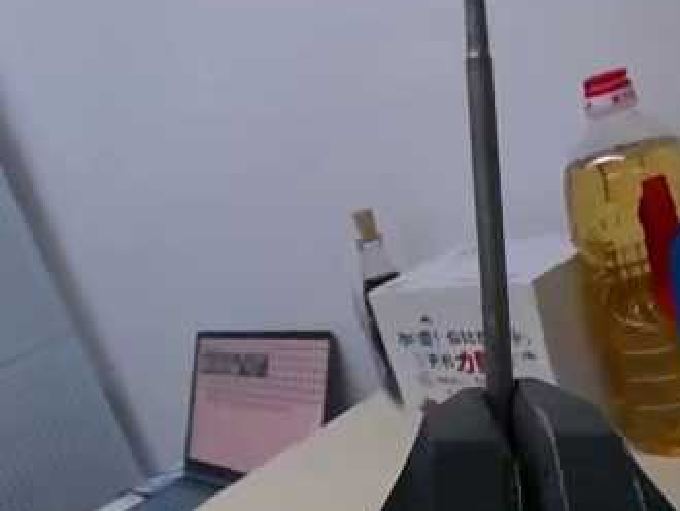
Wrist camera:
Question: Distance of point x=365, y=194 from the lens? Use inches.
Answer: approx. 34.3in

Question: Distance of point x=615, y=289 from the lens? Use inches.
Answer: approx. 21.5in

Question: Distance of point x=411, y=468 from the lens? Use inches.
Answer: approx. 2.9in

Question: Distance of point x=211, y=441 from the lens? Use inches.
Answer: approx. 45.4in

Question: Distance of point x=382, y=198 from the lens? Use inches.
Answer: approx. 33.6in

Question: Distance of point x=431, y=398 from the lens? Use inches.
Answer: approx. 26.2in

